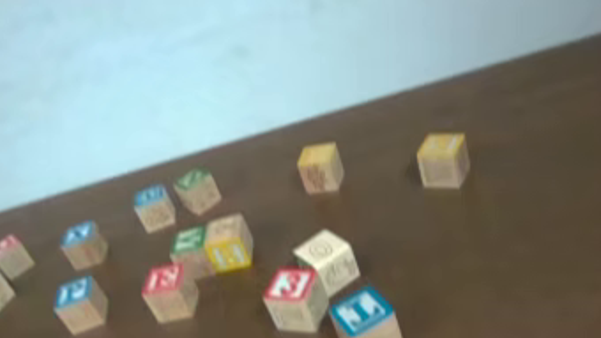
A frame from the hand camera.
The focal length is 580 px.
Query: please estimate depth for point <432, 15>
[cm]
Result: Around 60 cm.
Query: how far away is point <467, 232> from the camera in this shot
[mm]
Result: I'd estimate 421 mm.
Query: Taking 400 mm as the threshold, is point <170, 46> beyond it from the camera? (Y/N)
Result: Y
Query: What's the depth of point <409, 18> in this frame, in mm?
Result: It's about 606 mm away.
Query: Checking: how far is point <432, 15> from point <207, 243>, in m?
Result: Around 0.33 m, point to point.
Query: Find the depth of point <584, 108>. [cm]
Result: It's roughly 51 cm from the lens.
